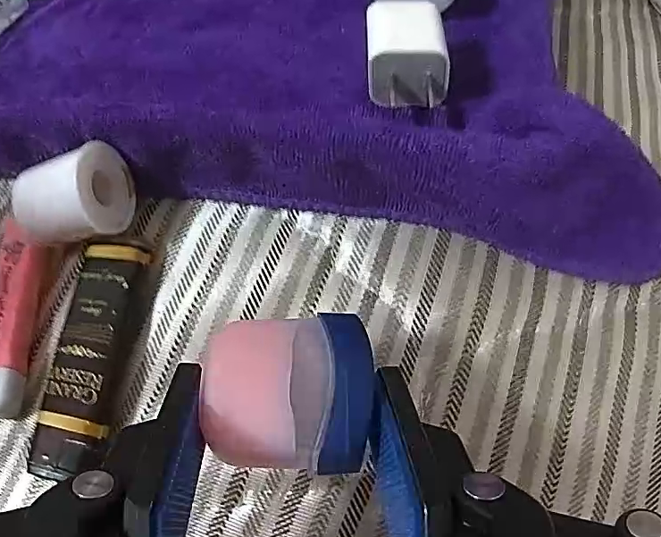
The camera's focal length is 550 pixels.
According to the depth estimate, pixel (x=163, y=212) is 177mm from the camera.
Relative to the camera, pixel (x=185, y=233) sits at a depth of 172mm.
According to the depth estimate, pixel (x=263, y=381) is 107mm from the camera.
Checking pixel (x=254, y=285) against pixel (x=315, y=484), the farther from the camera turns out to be pixel (x=254, y=285).
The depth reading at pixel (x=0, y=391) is 139mm.
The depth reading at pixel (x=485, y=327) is 151mm.
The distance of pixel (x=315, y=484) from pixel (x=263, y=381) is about 44mm.
